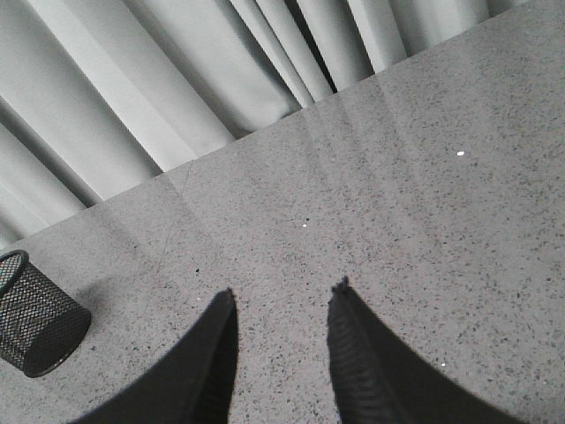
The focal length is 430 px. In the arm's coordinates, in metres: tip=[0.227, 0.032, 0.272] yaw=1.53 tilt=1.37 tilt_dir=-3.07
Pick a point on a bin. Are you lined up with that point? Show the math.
Bin: at (31, 309)
Where the gripper would land if lowered vertically: below the image
Error right in the image ≈ -0.326 m
Error up in the image ≈ 0.218 m
Image right, in the arm's axes = (cos(yaw), sin(yaw)) = (cos(1.53), sin(1.53)) = (0.041, 0.999)
Image up, in the arm's axes = (-sin(yaw), cos(yaw)) = (-0.999, 0.041)
Move = error right × image right + error up × image up = -0.326 × (0.041, 0.999) + 0.218 × (-0.999, 0.041) = (-0.231, -0.317) m
Goal = tip + move = (0.227, 0.032) + (-0.231, -0.317) = (-0.004, -0.285) m
Distance to move = √((-0.231)² + (-0.317)²) = 0.392 m
Lined up (within 0.02 m)? 0.392 ≥ 0.02, so no
